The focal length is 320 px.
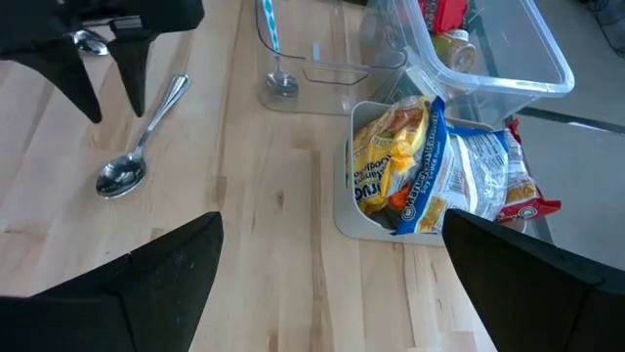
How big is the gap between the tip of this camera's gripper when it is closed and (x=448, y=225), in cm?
3.5

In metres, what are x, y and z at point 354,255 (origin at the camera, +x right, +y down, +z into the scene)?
(0.050, 0.091, 0.357)

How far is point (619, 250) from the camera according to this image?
1.645m

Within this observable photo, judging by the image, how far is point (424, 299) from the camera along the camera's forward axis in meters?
0.355

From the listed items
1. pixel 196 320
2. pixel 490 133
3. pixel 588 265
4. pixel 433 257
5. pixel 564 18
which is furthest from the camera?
pixel 564 18

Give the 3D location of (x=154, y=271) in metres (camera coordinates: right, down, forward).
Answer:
(-0.033, 0.021, 0.067)

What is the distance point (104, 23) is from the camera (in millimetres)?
237

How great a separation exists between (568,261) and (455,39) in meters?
0.402

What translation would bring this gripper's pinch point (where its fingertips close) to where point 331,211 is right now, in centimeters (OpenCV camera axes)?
(1.4, 2.5, 26.4)

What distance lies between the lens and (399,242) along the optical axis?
37.8 cm

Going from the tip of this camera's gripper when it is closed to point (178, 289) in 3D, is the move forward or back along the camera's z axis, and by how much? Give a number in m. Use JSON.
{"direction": "back", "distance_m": 0.033}

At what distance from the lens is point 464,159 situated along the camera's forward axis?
304mm

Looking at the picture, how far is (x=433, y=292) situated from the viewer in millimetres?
361

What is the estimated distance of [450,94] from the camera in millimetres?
331

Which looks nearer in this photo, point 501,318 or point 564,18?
point 501,318

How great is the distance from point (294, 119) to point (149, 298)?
1.184ft

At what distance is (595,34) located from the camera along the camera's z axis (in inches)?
102.91

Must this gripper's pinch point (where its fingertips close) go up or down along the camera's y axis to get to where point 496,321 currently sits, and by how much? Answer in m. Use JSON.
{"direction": "down", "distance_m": 0.020}

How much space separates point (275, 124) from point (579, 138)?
234.6cm

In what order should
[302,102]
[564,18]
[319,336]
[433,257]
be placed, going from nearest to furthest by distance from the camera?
[319,336] → [433,257] → [302,102] → [564,18]

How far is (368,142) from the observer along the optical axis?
1.080ft

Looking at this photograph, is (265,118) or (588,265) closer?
(588,265)

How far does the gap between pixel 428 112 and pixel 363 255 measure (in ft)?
0.553

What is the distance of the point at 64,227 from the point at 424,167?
0.341 m

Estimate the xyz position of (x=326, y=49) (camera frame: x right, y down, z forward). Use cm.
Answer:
(2.4, -18.9, 48.1)

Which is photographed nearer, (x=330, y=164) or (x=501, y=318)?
(x=501, y=318)

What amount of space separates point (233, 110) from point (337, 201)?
170mm
